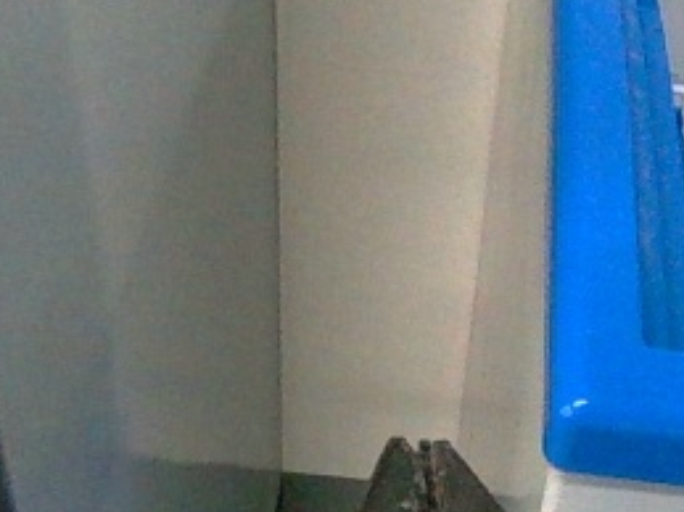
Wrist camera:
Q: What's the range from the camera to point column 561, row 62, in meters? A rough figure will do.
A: Approximately 0.35 meters.
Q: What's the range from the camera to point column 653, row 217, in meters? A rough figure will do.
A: Approximately 0.30 meters.
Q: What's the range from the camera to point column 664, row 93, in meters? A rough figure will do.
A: Approximately 0.37 meters.
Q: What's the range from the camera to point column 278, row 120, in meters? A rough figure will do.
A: Approximately 0.86 meters.
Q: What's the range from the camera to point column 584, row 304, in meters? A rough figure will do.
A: Approximately 0.26 meters.
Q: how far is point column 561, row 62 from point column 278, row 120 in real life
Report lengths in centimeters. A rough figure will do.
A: Somewhere around 53 centimeters.
